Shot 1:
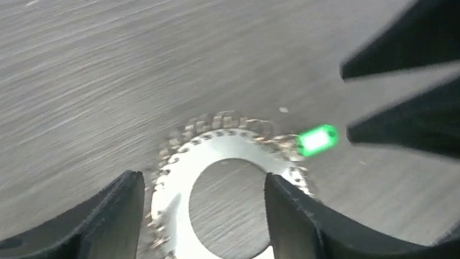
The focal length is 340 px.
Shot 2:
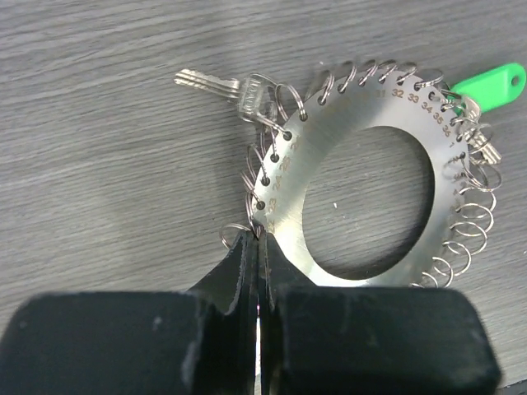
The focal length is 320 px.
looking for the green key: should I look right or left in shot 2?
right
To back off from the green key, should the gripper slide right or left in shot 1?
left
